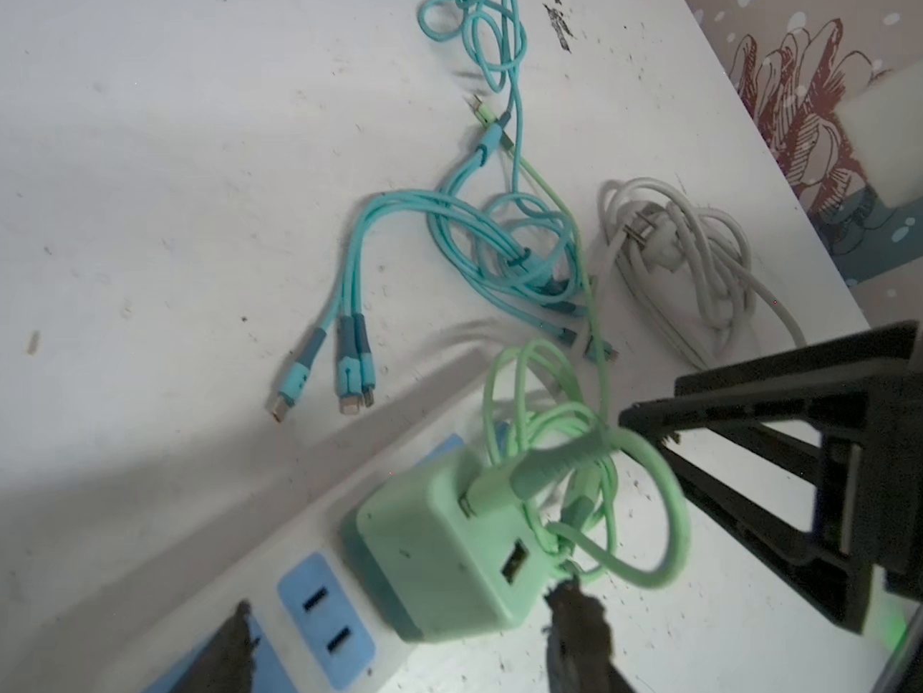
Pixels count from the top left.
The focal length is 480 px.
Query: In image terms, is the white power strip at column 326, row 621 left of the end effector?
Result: yes
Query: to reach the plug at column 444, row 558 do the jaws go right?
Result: yes
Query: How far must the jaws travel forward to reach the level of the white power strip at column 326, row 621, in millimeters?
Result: 33 mm
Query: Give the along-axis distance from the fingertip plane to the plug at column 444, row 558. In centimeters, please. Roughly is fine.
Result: 3 cm
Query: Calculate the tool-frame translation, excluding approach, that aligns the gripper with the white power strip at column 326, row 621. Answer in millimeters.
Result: left: 19 mm, down: 39 mm
